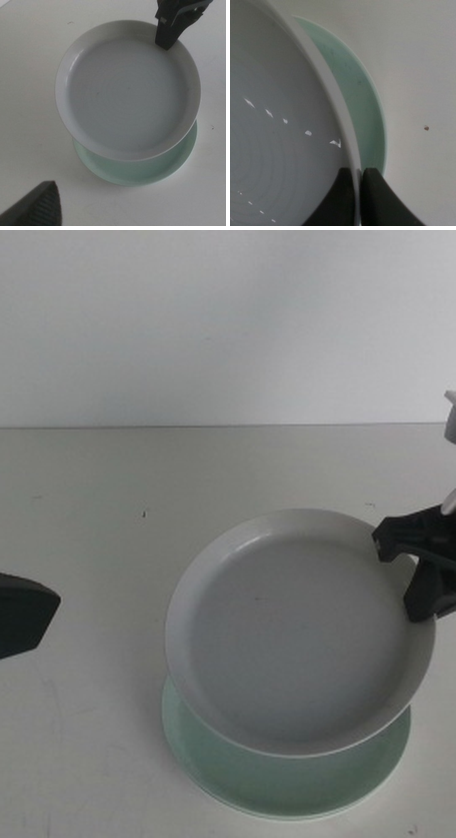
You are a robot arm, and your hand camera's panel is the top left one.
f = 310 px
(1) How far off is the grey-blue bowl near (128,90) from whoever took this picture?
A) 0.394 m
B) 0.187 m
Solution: A
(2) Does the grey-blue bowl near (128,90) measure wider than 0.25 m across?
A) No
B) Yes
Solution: A
